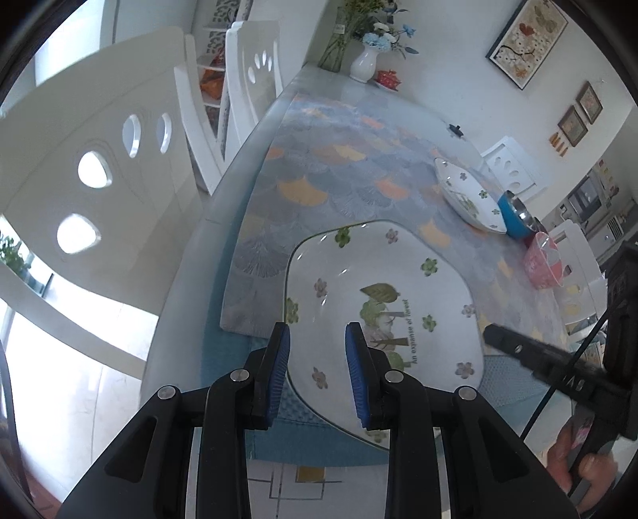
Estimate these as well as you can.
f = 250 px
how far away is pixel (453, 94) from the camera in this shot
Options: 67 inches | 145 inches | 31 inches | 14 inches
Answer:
31 inches
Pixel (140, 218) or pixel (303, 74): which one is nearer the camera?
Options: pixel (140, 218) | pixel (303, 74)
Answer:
pixel (140, 218)
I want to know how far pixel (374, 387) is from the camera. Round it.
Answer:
3 inches
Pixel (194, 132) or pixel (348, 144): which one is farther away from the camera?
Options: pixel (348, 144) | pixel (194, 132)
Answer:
pixel (348, 144)
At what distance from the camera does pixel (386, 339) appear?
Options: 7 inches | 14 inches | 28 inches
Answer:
7 inches
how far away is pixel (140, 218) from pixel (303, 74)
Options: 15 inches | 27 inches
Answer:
27 inches
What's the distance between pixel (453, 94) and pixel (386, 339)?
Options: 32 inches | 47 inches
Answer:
47 inches
